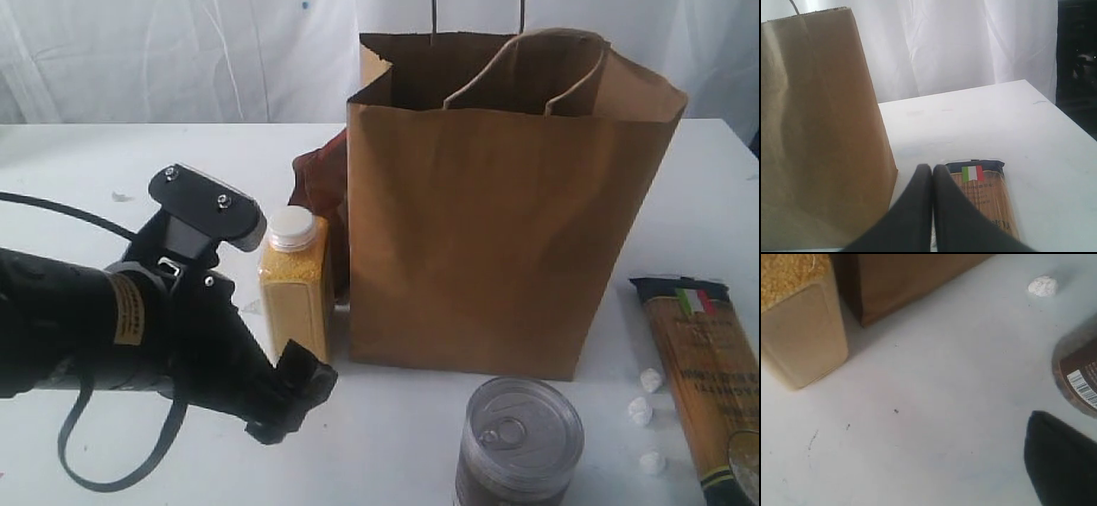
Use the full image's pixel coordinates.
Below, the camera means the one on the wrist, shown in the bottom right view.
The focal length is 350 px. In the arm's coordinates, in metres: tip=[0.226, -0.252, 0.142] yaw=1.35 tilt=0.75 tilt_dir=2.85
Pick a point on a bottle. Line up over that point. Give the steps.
Bottle: pixel (761, 288)
Going straight down, the gripper lands at: (876, 461)
Offset right in the picture ≈ -0.051 m
Offset up in the picture ≈ 0.057 m
Picture right, in the arm's axes = (cos(yaw), sin(yaw)) = (cos(1.35), sin(1.35)) = (0.219, 0.976)
Picture up, in the arm's axes = (-sin(yaw), cos(yaw)) = (-0.976, 0.219)
Move = offset right × picture right + offset up × picture up = -0.051 × (0.219, 0.976) + 0.057 × (-0.976, 0.219) = (-0.067, -0.037) m
Goal = tip + move = (0.226, -0.252) + (-0.067, -0.037) = (0.159, -0.289) m
Length of the move = √((-0.067)² + (-0.037)²) = 0.077 m
Lined up to begin with (within 0.02 m)? 0.077 ≥ 0.02, so no
